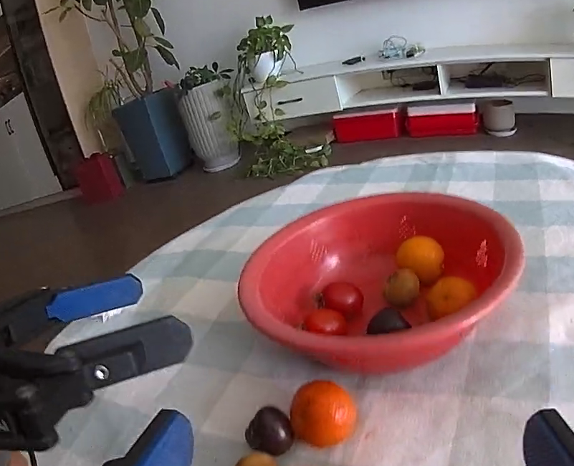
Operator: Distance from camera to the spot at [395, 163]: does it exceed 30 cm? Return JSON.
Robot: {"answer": true}
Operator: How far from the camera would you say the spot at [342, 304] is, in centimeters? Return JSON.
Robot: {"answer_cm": 31.9}
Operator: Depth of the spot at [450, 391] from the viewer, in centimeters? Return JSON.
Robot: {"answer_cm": 24.1}
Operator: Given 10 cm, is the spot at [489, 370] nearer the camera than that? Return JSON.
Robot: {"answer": false}
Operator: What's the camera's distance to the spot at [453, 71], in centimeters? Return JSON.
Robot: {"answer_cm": 199.4}
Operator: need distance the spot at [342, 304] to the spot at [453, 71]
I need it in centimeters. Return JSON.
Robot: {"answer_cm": 204.4}
